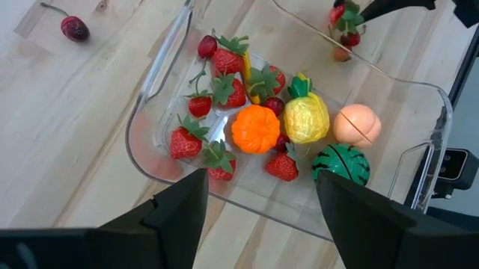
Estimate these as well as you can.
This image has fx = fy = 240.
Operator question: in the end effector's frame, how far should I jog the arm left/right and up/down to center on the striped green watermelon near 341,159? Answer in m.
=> Right 0.093 metres; down 0.052 metres.
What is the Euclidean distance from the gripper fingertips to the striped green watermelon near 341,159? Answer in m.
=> About 0.169 metres.
